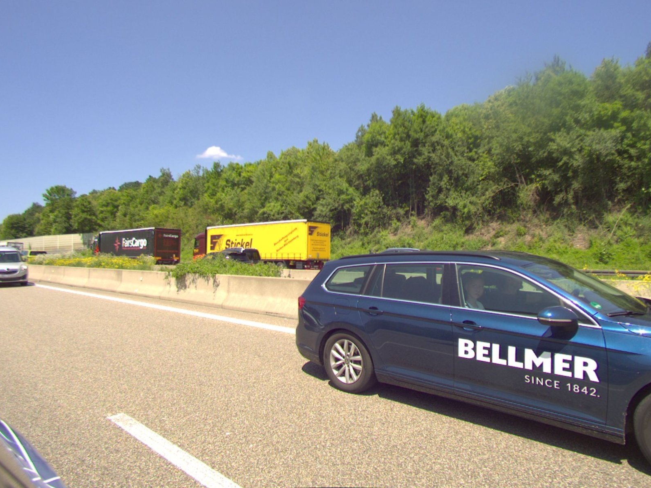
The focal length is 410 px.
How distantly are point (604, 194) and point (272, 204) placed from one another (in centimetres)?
3620

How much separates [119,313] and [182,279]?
7.67ft

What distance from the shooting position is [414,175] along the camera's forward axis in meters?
43.0

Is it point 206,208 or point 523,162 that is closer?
point 523,162

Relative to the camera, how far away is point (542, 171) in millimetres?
31017

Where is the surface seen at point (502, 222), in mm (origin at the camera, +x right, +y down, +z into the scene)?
(15657, -1886, 35327)

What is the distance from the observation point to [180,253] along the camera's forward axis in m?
38.5

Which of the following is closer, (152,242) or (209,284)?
(209,284)

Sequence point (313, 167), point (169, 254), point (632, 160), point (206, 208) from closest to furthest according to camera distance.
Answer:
point (632, 160) → point (169, 254) → point (313, 167) → point (206, 208)

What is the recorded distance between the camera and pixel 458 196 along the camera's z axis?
38067 mm

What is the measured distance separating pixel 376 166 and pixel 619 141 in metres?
20.6

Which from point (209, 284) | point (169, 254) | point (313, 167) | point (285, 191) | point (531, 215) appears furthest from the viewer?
point (285, 191)

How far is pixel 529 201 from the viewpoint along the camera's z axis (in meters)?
31.6

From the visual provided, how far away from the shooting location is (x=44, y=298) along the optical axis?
46.7 feet

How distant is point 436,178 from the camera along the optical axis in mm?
37772

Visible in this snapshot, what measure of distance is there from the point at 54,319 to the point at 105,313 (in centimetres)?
109

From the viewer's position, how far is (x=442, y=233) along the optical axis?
3726 cm

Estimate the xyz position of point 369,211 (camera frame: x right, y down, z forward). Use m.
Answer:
(4.65, -3.29, 42.58)

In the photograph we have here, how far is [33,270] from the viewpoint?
24.2 m

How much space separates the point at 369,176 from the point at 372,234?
640cm

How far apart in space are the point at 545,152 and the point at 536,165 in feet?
25.7

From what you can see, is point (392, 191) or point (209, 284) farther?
point (392, 191)

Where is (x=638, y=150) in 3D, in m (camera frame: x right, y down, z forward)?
(21.72, -6.33, 27.31)
